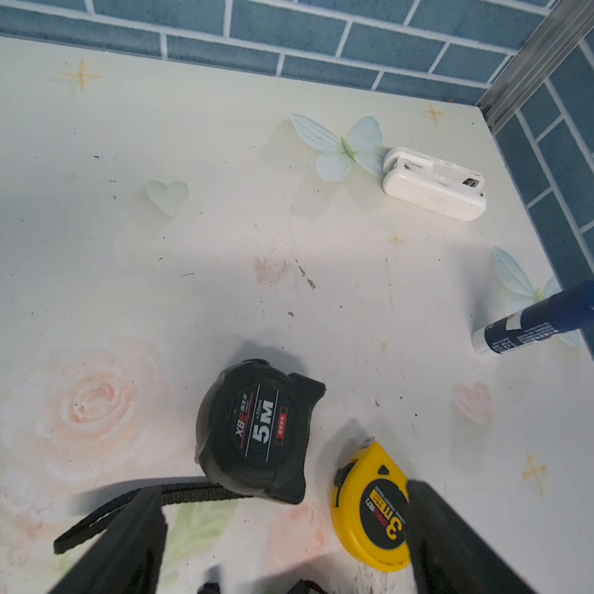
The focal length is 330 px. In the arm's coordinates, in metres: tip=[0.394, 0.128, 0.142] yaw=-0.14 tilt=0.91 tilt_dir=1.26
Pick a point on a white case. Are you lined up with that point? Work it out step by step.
White case: at (434, 184)
Going straight down, the gripper lands at: (242, 485)
Error right in the picture ≈ 0.175 m
Error up in the picture ≈ 0.241 m
Picture right, in the arm's axes = (cos(yaw), sin(yaw)) = (cos(-0.14), sin(-0.14)) = (0.990, -0.140)
Picture up, in the arm's axes = (-sin(yaw), cos(yaw)) = (0.140, 0.990)
Move = error right × picture right + error up × picture up = 0.175 × (0.990, -0.140) + 0.241 × (0.140, 0.990) = (0.207, 0.214) m
New position = tip + move = (0.394, 0.128) + (0.207, 0.214) = (0.601, 0.342) m
Length of the move = √(0.207² + 0.214²) = 0.298 m
Lined up (within 0.02 m)? 0.298 ≥ 0.02, so no
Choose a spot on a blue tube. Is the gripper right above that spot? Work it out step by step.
Blue tube: at (547, 319)
Going straight down, the gripper lands at: (242, 485)
Error right in the picture ≈ 0.210 m
Error up in the picture ≈ 0.099 m
Picture right, in the arm's axes = (cos(yaw), sin(yaw)) = (cos(-0.14), sin(-0.14)) = (0.990, -0.140)
Picture up, in the arm's axes = (-sin(yaw), cos(yaw)) = (0.140, 0.990)
Move = error right × picture right + error up × picture up = 0.210 × (0.990, -0.140) + 0.099 × (0.140, 0.990) = (0.222, 0.069) m
New position = tip + move = (0.394, 0.128) + (0.222, 0.069) = (0.616, 0.197) m
Length of the move = √(0.222² + 0.069²) = 0.232 m
Lined up (within 0.02 m)? 0.232 ≥ 0.02, so no
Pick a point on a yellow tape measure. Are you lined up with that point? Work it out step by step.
Yellow tape measure: at (367, 509)
Going straight down, the gripper lands at: (242, 485)
Error right in the picture ≈ 0.077 m
Error up in the picture ≈ -0.012 m
Picture right, in the arm's axes = (cos(yaw), sin(yaw)) = (cos(-0.14), sin(-0.14)) = (0.990, -0.140)
Picture up, in the arm's axes = (-sin(yaw), cos(yaw)) = (0.140, 0.990)
Move = error right × picture right + error up × picture up = 0.077 × (0.990, -0.140) + (-0.012) × (0.140, 0.990) = (0.075, -0.023) m
New position = tip + move = (0.394, 0.128) + (0.075, -0.023) = (0.469, 0.105) m
Length of the move = √(0.075² + (-0.023)²) = 0.078 m
Lined up (within 0.02 m)? 0.078 ≥ 0.02, so no
